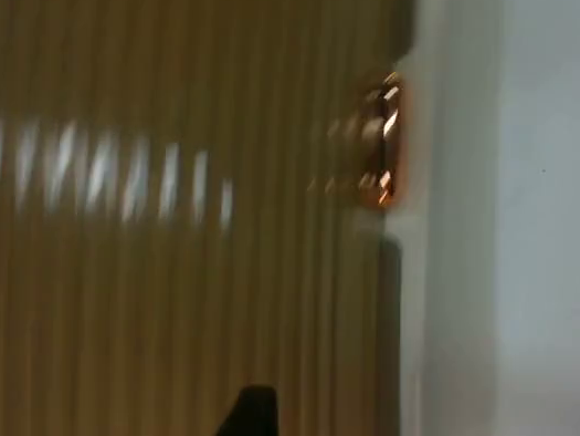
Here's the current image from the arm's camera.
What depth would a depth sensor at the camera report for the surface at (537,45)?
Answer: 13.2 in.
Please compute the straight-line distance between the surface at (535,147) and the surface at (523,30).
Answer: 2.3 in.
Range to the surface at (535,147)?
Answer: 13.1 in.
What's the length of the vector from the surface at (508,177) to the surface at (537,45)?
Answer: 2.5 in.
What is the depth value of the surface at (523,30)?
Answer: 13.4 in.
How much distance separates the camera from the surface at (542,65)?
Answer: 13.1 in.
